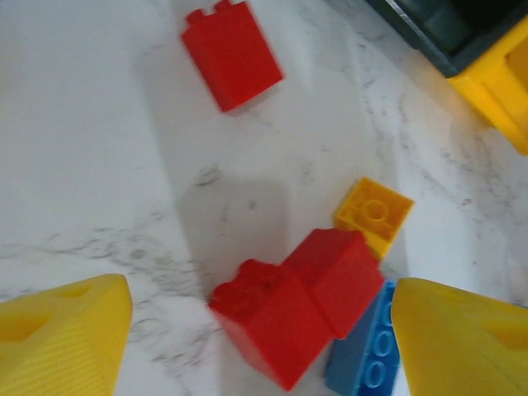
Suppose a light puff of air blows the small yellow brick seen at (374, 215) slightly toward the camera's left. Do the small yellow brick seen at (374, 215) and the lone red brick seen at (233, 52) end up closer together or further apart?
closer together
If this photo were mirrored horizontally, on which side of the small yellow brick seen at (374, 215) would the gripper appear, left or right?
right
If a person looks straight into the lens, is the lone red brick seen at (233, 52) on their left side relative to the blue brick seen at (362, 360)?
no
